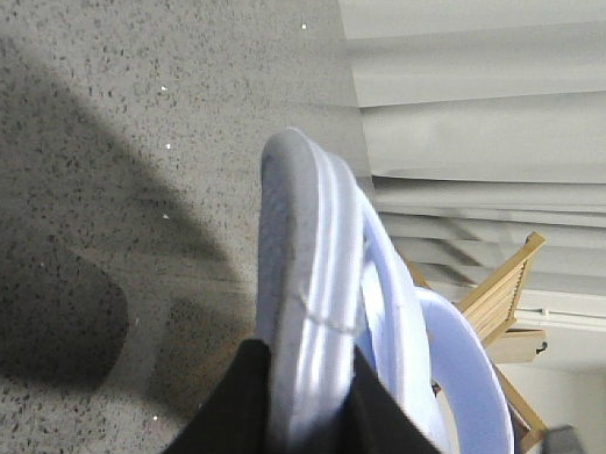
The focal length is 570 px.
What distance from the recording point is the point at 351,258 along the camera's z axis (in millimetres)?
100

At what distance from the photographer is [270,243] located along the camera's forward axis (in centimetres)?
13.0

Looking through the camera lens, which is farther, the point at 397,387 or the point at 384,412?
the point at 397,387

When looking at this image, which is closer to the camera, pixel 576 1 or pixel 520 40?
pixel 576 1

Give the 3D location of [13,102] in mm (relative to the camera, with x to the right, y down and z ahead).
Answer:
(-93, -40, 185)

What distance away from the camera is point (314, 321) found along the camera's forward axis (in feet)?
0.301

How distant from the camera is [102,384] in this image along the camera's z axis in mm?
245

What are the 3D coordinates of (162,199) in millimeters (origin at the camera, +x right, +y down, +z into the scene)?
(-69, -14, 281)

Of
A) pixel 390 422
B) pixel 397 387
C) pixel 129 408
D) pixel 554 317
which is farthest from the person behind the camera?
pixel 554 317

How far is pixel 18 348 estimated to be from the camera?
0.196m

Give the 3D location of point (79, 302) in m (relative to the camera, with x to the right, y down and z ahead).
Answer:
(-0.087, 0.030, 0.225)

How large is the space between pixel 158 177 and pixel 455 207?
82.3cm

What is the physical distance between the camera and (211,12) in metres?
0.319

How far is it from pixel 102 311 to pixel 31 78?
9.8 cm

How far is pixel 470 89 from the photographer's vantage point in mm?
721

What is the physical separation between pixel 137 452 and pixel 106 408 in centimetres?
4.2

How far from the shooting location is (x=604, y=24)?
2.004 ft

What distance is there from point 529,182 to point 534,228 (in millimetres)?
173

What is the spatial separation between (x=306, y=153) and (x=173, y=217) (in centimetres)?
18.8

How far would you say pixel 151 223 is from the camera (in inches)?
10.74

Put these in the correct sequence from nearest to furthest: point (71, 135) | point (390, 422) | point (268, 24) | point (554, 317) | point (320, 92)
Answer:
point (390, 422) → point (71, 135) → point (268, 24) → point (320, 92) → point (554, 317)

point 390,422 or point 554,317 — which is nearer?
point 390,422

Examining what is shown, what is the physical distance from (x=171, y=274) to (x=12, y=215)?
11.4 cm
